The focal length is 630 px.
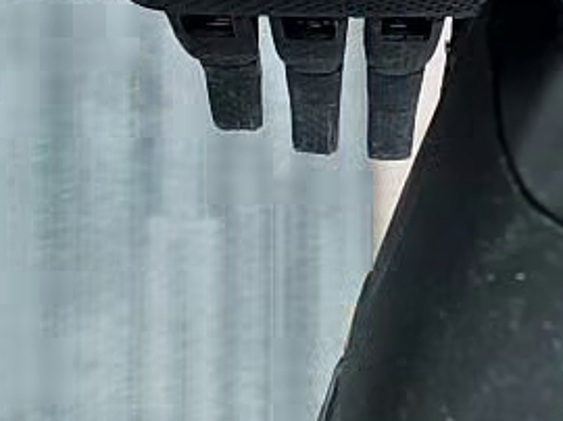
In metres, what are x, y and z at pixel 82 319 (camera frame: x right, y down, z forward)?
(-0.182, 0.098, 0.641)

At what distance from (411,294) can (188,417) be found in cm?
67.0

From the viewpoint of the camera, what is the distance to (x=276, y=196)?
73.0 centimetres

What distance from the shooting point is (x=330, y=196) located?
76.6cm

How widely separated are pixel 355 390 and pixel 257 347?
66.3 centimetres

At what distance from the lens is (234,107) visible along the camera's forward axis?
0.172 metres

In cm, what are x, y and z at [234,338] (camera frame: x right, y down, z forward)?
(-4.8, 13.4, 71.9)

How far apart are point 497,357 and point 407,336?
1.0 centimetres

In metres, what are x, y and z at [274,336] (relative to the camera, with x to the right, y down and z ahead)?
(-0.006, 0.138, 0.741)

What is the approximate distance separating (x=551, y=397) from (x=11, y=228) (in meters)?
0.600

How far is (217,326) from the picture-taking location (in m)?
0.708

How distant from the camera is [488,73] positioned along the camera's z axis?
5.7 centimetres

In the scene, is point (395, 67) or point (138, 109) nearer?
point (395, 67)

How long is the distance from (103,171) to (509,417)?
60.3cm

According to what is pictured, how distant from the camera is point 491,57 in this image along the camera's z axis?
0.189 ft

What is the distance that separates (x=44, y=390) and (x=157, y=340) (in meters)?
0.104

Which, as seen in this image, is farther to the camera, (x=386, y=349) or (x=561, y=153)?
(x=386, y=349)

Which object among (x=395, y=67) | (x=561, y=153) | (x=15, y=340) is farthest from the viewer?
(x=15, y=340)

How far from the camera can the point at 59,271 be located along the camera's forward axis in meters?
0.628

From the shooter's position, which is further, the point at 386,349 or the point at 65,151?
the point at 65,151

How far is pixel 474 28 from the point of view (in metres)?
0.061

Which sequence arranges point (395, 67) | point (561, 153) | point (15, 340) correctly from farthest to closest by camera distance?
point (15, 340) → point (395, 67) → point (561, 153)

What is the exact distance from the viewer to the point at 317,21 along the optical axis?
0.381ft
